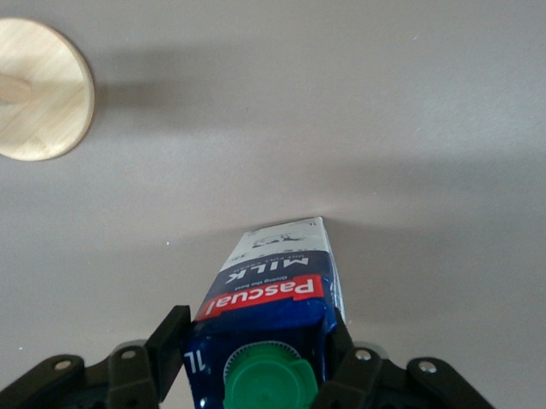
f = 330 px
Question: I'd like to know the distance between the dark blue printed milk carton at <272, 295> and the green plastic cap at <266, 385>. Answer in centimeters.
Answer: That's roughly 3.7 cm.

Question: So how far away from us is the green plastic cap at <266, 385> in this picture in centimeters?
Answer: 11.7 cm.

Question: Which one is farther, camera-wise: the point at <164, 192> or the tilted milk at <269, 330>?
Answer: The point at <164, 192> is farther.

Question: What is the depth value of the dark blue printed milk carton at <272, 295> in centimeters?
Answer: Approximately 14.5 cm.

